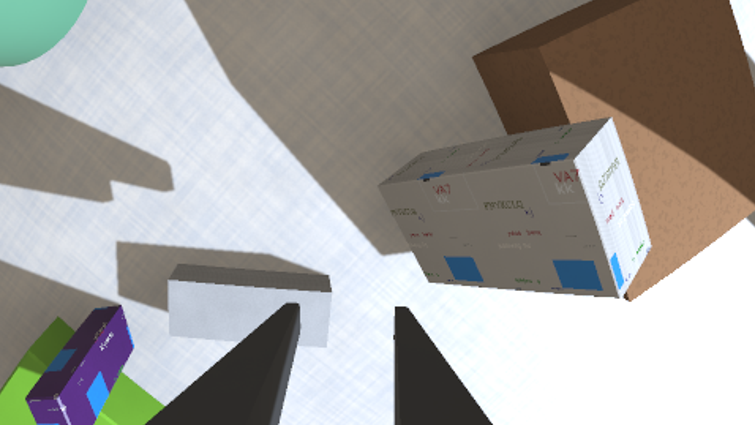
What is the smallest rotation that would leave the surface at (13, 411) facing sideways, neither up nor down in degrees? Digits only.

90

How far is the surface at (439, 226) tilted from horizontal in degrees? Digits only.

59

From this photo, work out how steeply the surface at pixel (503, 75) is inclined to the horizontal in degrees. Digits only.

90

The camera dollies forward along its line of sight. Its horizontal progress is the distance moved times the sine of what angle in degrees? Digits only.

16

